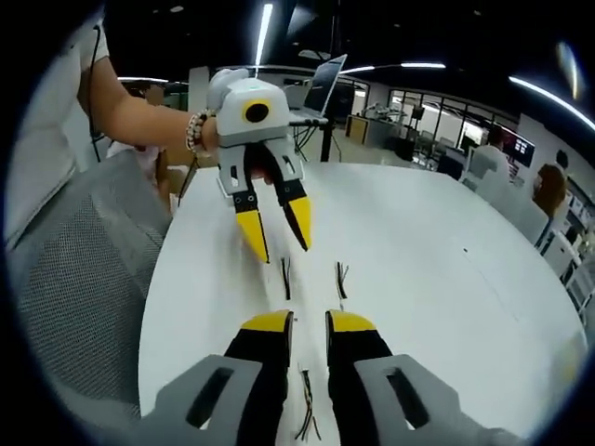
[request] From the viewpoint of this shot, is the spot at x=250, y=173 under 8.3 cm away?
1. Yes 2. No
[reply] 2
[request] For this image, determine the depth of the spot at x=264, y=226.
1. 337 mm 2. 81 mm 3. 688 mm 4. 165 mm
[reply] 1
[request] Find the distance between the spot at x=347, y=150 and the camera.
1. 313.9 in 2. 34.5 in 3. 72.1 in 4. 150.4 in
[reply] 4
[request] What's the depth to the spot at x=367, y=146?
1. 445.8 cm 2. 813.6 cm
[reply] 1
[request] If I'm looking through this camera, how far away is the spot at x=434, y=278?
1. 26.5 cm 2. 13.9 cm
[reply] 1
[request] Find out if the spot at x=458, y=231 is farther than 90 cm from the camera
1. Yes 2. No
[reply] 2
